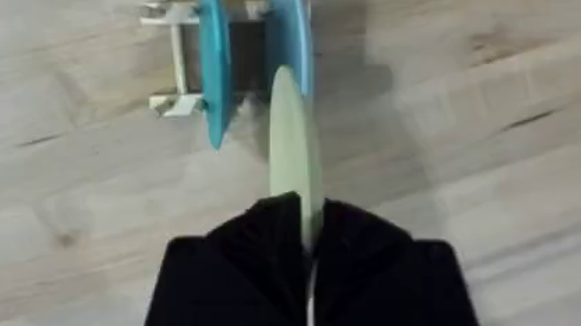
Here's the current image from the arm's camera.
- Guess how far the point at (x=137, y=29) is from the lens.
- 39.4cm.
- Guess how far the point at (x=49, y=185) is from the lens.
- 41.5cm.
- Guess how far the dish rack at (x=177, y=59) is from the lens.
- 39.1cm.
